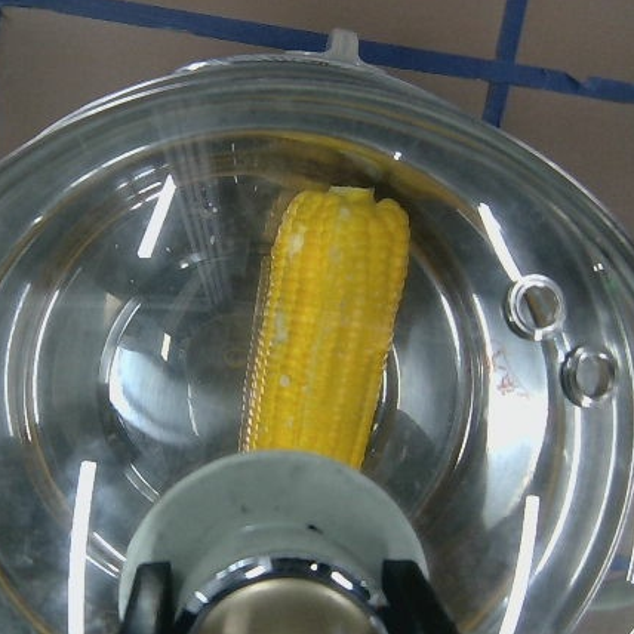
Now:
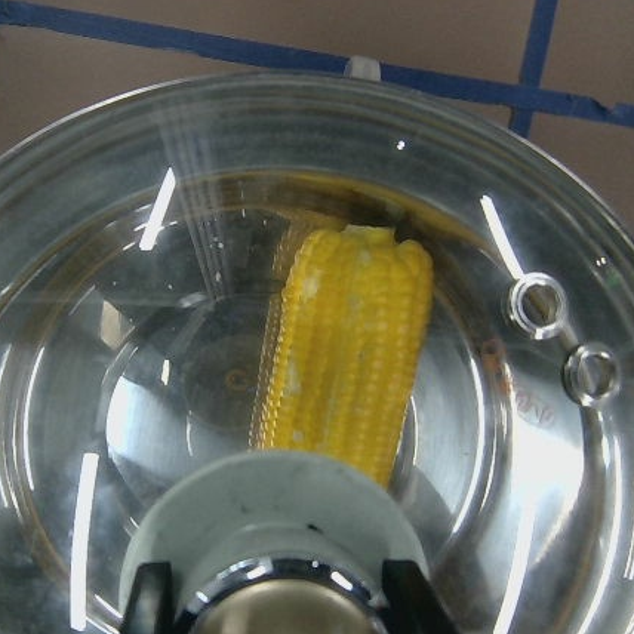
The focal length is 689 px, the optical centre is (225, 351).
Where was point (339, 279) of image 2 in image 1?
[322, 234]
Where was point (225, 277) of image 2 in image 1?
[220, 240]
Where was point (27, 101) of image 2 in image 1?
[33, 78]
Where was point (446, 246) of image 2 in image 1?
[419, 202]
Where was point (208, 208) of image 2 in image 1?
[201, 174]
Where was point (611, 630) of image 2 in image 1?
[570, 551]
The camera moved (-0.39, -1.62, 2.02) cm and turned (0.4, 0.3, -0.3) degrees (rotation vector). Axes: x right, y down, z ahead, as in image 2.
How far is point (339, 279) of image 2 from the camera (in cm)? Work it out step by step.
Same point in image 1: (322, 234)
Lens distortion: small
Corrected for the turn = (322, 234) rotated by (-0.4, -0.3, 0.3) degrees = (319, 240)
Parallax in y = 240 - 279 = -39 px
Pixels from centre = 240 - 351 = -111 px
Depth = (focal length × move down - pixels from centre × move ahead) / parallax = (689 × (-1.62) - (-111) × 2.02) / (-39) = (-1116.18 - (-224.22)) / (-39) = -891.96 / (-39) = 22.9 cm
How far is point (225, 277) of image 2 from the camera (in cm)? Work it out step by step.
Same point in image 1: (220, 240)
Lens distortion: small
Corrected for the turn = (220, 240) rotated by (-0.4, -0.3, 0.3) degrees = (217, 245)
Parallax in y = 245 - 277 = -32 px
Pixels from centre = 245 - 351 = -106 px
Depth = (focal length × move down - pixels from centre × move ahead) / parallax = (689 × (-1.62) - (-106) × 2.02) / (-32) = (-1116.18 - (-214.12)) / (-32) = -902.06 / (-32) = 28.2 cm
